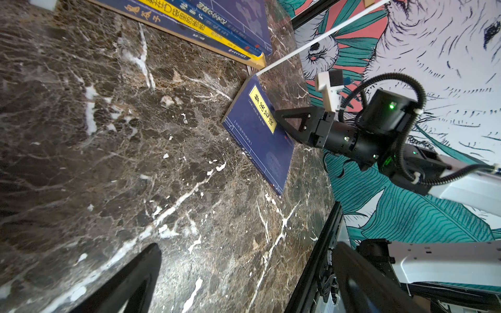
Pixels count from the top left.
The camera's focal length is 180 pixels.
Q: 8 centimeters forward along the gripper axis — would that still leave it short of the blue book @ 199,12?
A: Yes.
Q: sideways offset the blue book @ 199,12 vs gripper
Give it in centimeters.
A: 3.9 centimeters to the left.
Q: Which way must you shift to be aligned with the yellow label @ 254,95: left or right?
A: Right.
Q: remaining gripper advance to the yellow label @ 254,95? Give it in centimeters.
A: About 27.5 centimeters.
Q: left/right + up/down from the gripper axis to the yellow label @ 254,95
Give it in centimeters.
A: 2.2 centimeters to the right, 2.8 centimeters up.
